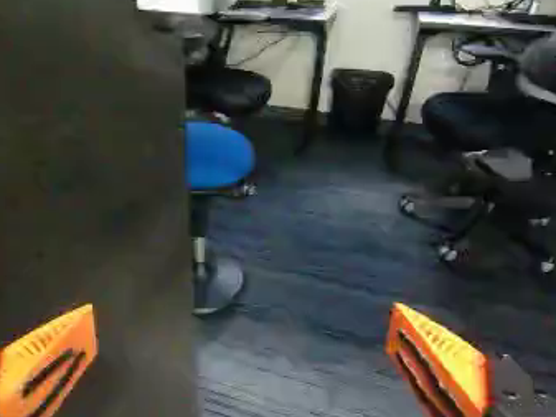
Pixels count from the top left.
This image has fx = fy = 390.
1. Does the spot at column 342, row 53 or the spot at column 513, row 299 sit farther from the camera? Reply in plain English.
The spot at column 342, row 53.
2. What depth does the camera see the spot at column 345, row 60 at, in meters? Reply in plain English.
Depth: 2.67 m.
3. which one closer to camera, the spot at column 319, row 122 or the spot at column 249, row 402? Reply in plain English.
The spot at column 249, row 402 is closer.
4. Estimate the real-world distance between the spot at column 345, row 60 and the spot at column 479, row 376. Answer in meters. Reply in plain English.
About 2.75 m, straight-line.
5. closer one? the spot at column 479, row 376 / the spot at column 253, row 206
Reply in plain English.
The spot at column 479, row 376 sits closer.
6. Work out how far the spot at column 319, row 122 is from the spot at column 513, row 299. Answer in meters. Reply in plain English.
That's roughly 1.74 m.
